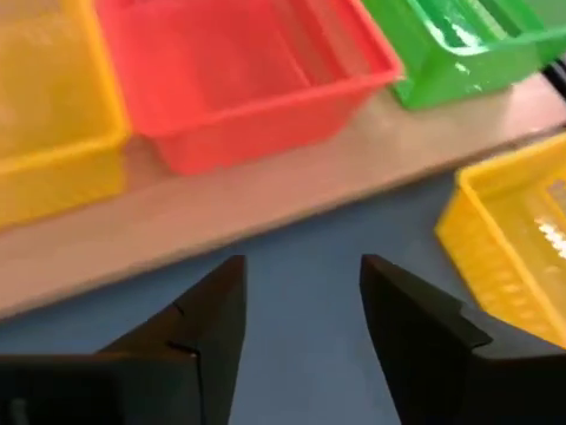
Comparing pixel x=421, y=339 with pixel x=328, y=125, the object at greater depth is pixel x=328, y=125.
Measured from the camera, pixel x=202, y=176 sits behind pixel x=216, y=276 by 11.6 centimetres.
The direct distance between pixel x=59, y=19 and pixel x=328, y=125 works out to 18.7 centimetres.
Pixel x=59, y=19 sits 23.9 centimetres from the camera.
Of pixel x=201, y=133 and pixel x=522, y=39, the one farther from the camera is pixel x=522, y=39.
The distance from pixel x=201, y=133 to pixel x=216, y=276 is 9.4 centimetres.
